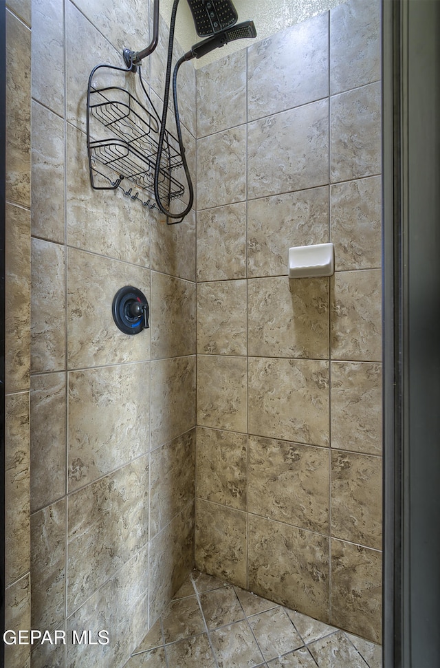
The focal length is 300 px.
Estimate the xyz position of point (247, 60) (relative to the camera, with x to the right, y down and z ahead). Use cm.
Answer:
(12, -118, 129)

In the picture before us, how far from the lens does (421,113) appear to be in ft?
1.06

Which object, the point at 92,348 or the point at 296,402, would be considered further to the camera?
the point at 296,402

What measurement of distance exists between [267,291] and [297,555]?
3.51 ft

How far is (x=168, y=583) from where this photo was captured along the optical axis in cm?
120

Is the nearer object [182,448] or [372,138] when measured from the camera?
[372,138]

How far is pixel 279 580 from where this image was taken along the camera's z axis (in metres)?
1.22

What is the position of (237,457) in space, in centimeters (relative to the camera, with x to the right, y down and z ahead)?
(8, 54, 131)

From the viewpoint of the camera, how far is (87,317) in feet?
2.79

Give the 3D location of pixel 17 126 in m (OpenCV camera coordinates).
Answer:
(-0.40, -0.41, 0.59)

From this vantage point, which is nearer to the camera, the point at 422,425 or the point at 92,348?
the point at 422,425

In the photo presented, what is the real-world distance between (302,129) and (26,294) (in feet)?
3.87

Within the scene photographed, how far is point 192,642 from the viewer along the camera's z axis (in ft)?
3.44

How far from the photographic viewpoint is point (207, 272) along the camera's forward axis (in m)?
1.38

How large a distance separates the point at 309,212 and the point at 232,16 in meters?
0.69

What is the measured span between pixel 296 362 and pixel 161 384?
0.54m

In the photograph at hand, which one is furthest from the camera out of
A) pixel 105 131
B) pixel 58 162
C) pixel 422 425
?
pixel 105 131

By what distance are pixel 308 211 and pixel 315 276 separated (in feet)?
0.87

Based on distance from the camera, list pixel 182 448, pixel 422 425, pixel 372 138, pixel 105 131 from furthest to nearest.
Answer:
pixel 182 448, pixel 372 138, pixel 105 131, pixel 422 425

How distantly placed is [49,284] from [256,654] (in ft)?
4.45

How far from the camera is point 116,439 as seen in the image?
95 cm

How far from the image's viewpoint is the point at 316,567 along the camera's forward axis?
3.78 ft

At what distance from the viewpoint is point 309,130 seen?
3.85 ft
